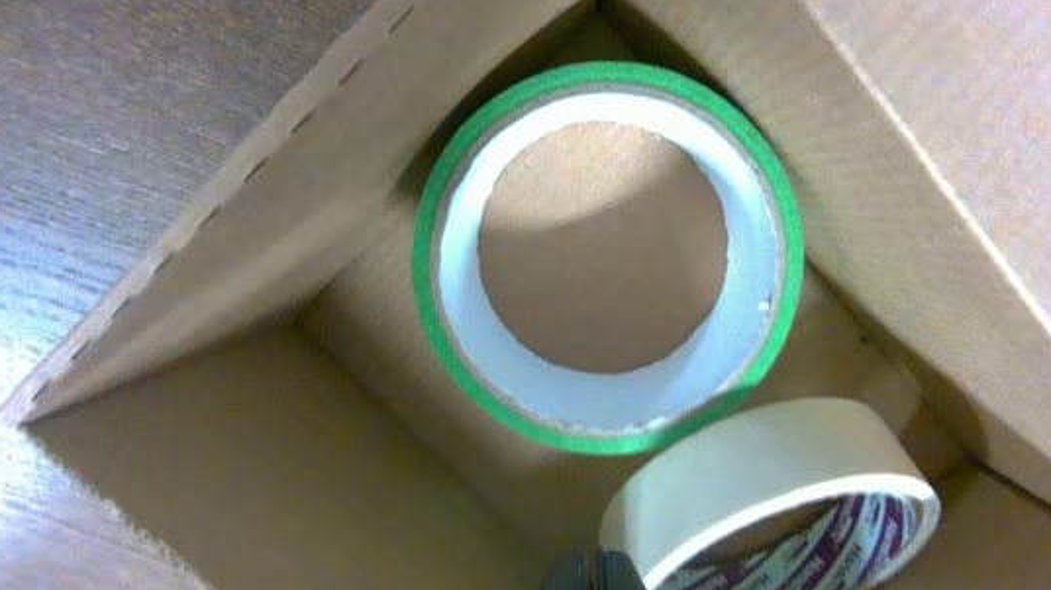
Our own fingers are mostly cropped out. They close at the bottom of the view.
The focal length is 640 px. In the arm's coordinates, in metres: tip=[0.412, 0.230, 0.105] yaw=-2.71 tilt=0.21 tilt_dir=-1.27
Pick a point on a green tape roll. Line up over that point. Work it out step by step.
Green tape roll: pixel (591, 414)
Spot straight below the gripper: (589, 410)
Offset right in the image: about 0.001 m
Offset up in the image: about -0.002 m
Image right, in the arm's axes = (cos(yaw), sin(yaw)) = (cos(-2.71), sin(-2.71)) = (-0.908, -0.418)
Image up, in the arm's axes = (-sin(yaw), cos(yaw)) = (0.418, -0.908)
Move = offset right * image right + offset up * image up = 0.001 * (-0.908, -0.418) + (-0.002) * (0.418, -0.908) = (-0.002, 0.001) m
Target = tip + move = (0.412, 0.230) + (-0.002, 0.001) = (0.410, 0.231) m
Distance to move = sqrt((-0.002)^2 + 0.001^2) = 0.002 m
Lined up to begin with (within 0.02 m)? 0.002 < 0.02, so yes
